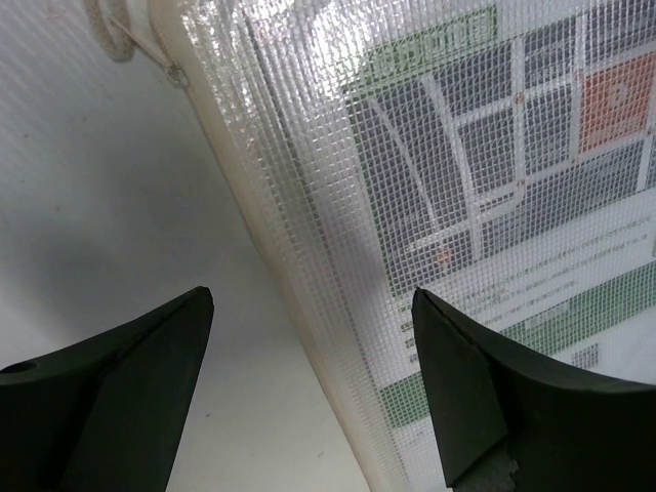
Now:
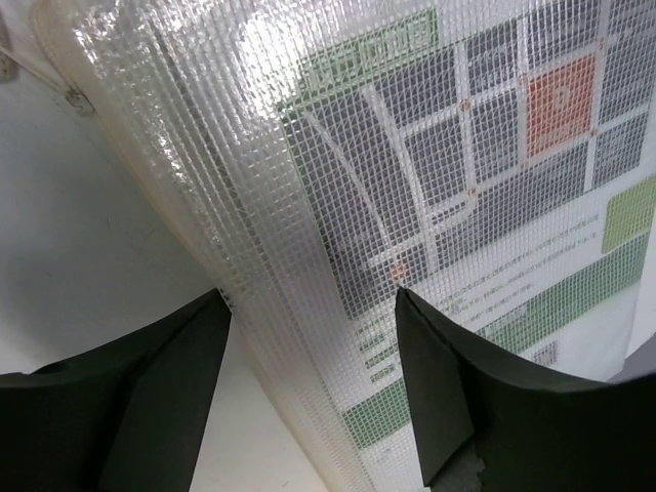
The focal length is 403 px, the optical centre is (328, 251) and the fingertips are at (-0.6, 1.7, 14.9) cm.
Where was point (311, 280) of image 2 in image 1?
[359, 252]
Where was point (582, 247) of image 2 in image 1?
[631, 248]
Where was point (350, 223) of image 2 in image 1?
[399, 203]
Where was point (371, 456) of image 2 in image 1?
[404, 437]
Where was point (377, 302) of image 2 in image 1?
[421, 284]
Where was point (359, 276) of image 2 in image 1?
[405, 255]
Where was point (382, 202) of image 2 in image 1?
[433, 186]
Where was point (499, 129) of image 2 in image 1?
[552, 123]
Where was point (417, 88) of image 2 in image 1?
[473, 79]
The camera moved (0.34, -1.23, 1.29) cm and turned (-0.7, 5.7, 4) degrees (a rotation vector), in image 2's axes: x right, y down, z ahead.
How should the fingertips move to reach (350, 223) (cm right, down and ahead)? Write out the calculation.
Same point in image 1: (399, 203)
Lens distortion: small
Without the rotation = (399, 203) rotated by (0.7, -5.7, -4) degrees = (355, 195)
Parallax in y = 195 - 223 = -28 px
Pixels from centre = 195 - 251 = -56 px
Depth = (focal length · move down - pixels from centre · move ahead) / parallax = (403 · (-1.23) - (-56) · 1.29) / (-28) = (-495.69 - (-72.24)) / (-28) = -423.45 / (-28) = 15.1 cm
Right of the camera = (x - centre x) · depth / focal length = (350 - 328) · 15.1 / 403 = 0.8 cm
Down from the camera = (y - centre y) · depth / focal length = (223 - 251) · 15.1 / 403 = -1.0 cm
From the fingertips = (right, down, depth) - fingertips = (0.8, -1.0, 15.1) - (-0.6, 1.7, 14.9) = (1.4, -2.7, 0.2) cm
Is that point where the fingertips would close? no
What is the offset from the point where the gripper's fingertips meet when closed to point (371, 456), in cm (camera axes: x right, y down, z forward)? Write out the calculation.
Same point in image 1: (404, 437)
Lens distortion: small
Without the rotation = (404, 437) rotated by (0.7, -5.7, -4) degrees = (375, 424)
Parallax in y = 424 - 456 = -32 px
Pixels from centre = 424 - 251 = 173 px
Depth = (focal length · move down - pixels from centre · move ahead) / parallax = (403 · (-1.23) - 173 · 1.29) / (-32) = (-495.69 - 223.17) / (-32) = -718.86 / (-32) = 22.5 cm
Right of the camera = (x - centre x) · depth / focal length = (371 - 328) · 22.5 / 403 = 2.4 cm
Down from the camera = (y - centre y) · depth / focal length = (456 - 251) · 22.5 / 403 = 11.4 cm
From the fingertips = (right, down, depth) - fingertips = (2.4, 11.4, 22.5) - (-0.6, 1.7, 14.9) = (3.0, 9.7, 7.6) cm
Is that point where the fingertips would close? no
